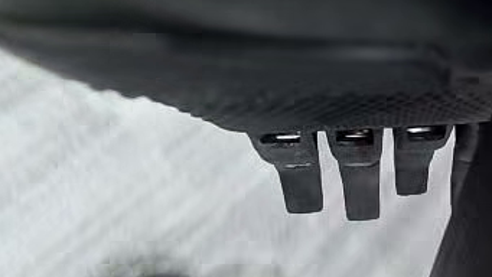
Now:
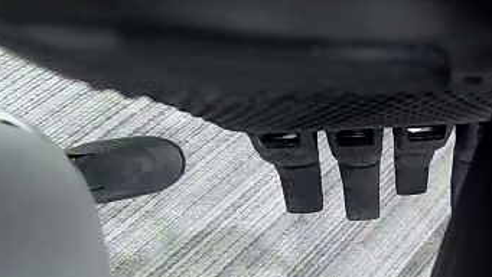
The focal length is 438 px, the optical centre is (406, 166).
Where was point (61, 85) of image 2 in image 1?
[67, 234]
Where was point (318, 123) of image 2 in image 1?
on the gripper
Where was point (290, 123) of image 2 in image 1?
on the gripper
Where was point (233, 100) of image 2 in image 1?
on the gripper
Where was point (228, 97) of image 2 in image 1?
on the gripper
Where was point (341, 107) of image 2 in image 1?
on the gripper
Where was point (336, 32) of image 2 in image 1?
on the gripper
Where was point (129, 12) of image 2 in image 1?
on the gripper
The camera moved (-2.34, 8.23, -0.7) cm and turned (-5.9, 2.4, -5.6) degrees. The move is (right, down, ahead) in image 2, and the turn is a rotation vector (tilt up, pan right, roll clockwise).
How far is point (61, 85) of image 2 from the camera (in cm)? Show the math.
Same point in image 1: (67, 234)
Lens distortion: small
Corrected for the turn = (67, 234) rotated by (5.9, -2.4, 5.6) degrees = (36, 155)
Shift in y = 155 - 85 = 70 px
Pixels from centre = 155 - 166 = -11 px
Depth = (focal length * move down - pixels from centre * move ahead) / shift = (438 * 8.23 - (-11) * (-0.7)) / 70 = (3604.74 - 7.7) / 70 = 3597.04 / 70 = 51.4 cm
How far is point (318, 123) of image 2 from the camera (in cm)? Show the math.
Same point in image 1: it moves with the camera, so can't triangulate
Depth by eye ≈ 9.5 cm
